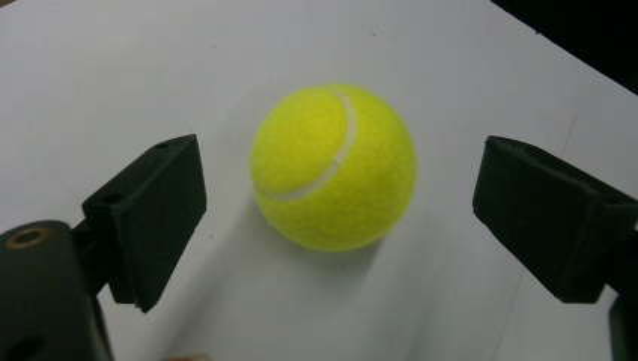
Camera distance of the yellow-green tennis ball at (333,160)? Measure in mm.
It's roughly 105 millimetres from the lens.
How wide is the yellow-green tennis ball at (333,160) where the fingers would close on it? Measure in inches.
It measures about 2.4 inches.
